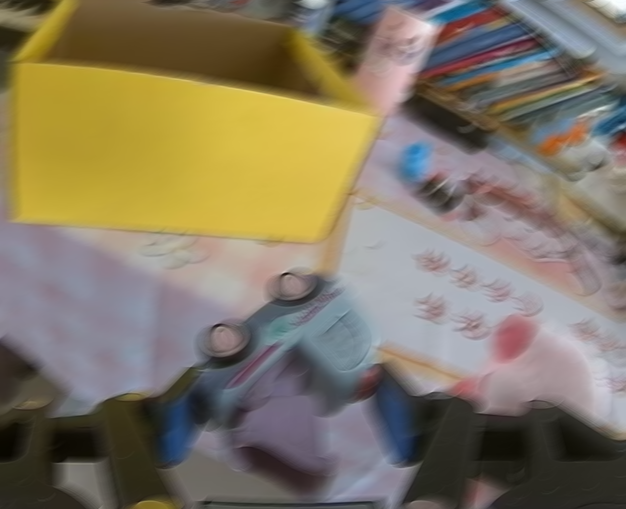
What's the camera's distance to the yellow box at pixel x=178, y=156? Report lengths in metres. 0.281 m
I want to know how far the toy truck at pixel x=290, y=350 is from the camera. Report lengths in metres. 0.126 m
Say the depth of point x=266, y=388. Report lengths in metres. 0.122 m
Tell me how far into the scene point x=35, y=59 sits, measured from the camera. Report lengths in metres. 0.240 m
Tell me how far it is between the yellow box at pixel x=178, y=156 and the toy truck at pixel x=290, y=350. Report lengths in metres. 0.194 m
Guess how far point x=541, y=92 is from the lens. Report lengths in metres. 0.774 m
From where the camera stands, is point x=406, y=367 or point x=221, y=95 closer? Point x=221, y=95
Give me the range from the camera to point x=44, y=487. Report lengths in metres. 0.058 m
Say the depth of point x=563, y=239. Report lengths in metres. 0.599 m
